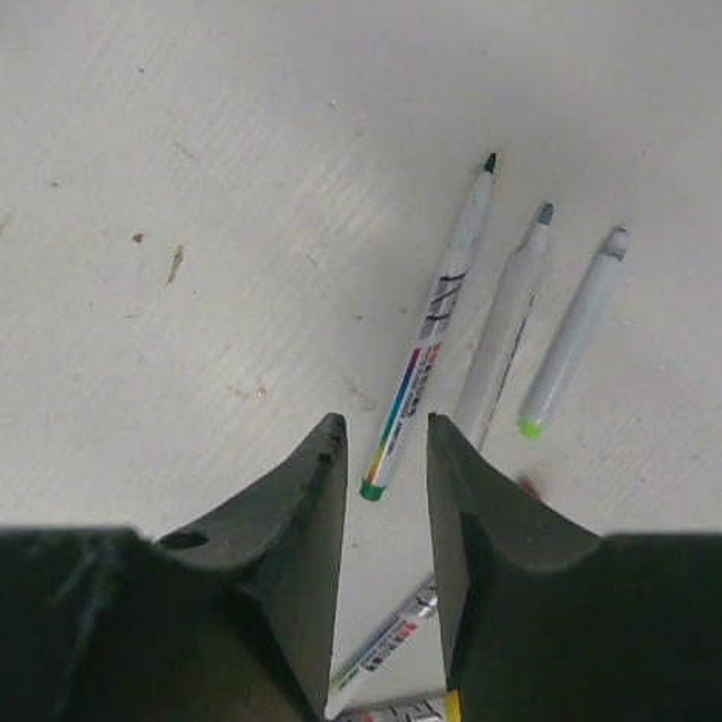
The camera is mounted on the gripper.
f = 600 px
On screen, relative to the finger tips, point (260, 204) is higher.
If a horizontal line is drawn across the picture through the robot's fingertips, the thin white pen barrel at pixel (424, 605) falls below it.
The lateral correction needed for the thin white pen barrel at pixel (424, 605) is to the right.
